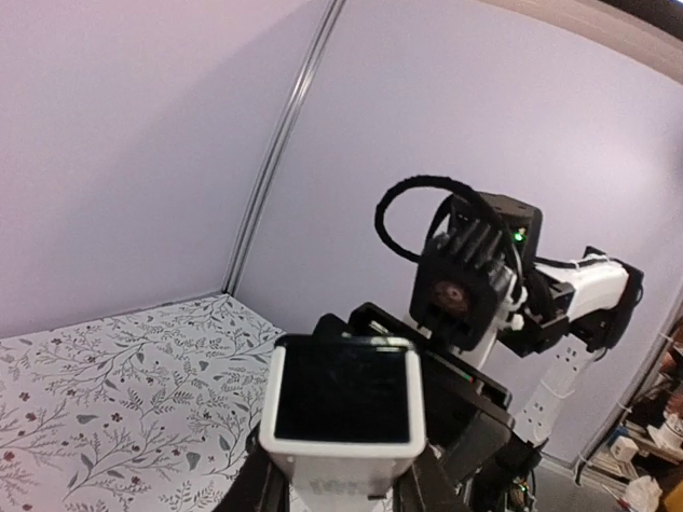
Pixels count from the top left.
Query: The surface at (226, 327) is further than the surface at (410, 368) by how much?
A) 366 millimetres
B) 717 millimetres
Result: B
Query: is the surface at (371, 356) nearer to camera compared to the surface at (595, 106)
A) No
B) Yes
Result: B
Query: For this image, is the camera closer to the surface at (24, 156) or not, when compared with the surface at (301, 82)?
A) Yes
B) No
Result: A
Query: How far apart are the surface at (410, 368) and the surface at (595, 106) in real space, point to point?
A) 834 millimetres
B) 1459 millimetres
Result: A
Query: I'd like to know the distance between the surface at (371, 356) and the surface at (337, 391).
Result: 10 millimetres
Query: Based on this photo, what's the distance between the surface at (24, 156) and the surface at (226, 327)?
A) 544 millimetres
B) 135 millimetres
C) 271 millimetres
D) 67 millimetres
Result: A
Query: depth of the surface at (337, 391)
A) 137 millimetres
B) 32 millimetres
C) 66 millimetres
Result: C
